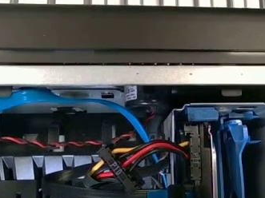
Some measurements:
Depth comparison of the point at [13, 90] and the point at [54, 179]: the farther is the point at [54, 179].
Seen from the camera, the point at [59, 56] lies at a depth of 0.17 m.
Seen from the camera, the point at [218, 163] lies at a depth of 0.21 m.
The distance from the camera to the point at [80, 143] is 0.22 m.
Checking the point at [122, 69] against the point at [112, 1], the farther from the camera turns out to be the point at [112, 1].
